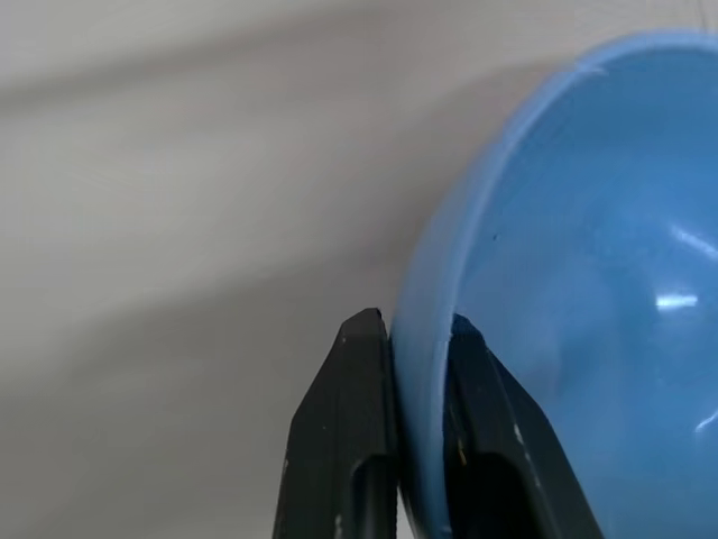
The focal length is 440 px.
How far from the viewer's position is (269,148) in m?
0.119

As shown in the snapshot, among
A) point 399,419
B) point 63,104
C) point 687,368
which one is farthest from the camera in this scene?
point 687,368

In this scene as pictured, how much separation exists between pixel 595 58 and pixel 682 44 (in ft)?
0.055

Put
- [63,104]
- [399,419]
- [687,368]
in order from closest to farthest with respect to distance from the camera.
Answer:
[399,419]
[63,104]
[687,368]

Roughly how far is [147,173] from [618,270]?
0.131 meters

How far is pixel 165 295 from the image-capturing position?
114 mm

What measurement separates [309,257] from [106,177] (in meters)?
0.054

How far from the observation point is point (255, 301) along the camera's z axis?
0.120m

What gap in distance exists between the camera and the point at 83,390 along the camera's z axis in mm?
110

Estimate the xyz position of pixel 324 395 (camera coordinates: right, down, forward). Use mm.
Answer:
(-4, 19, 66)

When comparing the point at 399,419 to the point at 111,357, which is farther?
the point at 111,357

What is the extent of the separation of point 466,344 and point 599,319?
0.246ft

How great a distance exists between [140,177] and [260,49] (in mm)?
46

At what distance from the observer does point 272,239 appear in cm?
12.1

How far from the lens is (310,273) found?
124mm

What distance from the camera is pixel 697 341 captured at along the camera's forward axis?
13.6cm

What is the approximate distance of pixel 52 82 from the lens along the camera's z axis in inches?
4.02

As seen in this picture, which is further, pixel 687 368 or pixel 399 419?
pixel 687 368

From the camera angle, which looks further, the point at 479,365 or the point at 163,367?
the point at 163,367

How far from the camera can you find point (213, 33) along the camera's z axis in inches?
4.42

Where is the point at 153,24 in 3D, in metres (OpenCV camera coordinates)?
(-0.049, -0.061, 0.108)

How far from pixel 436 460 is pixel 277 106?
0.096 m

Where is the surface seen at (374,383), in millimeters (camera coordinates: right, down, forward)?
(3, 17, 66)
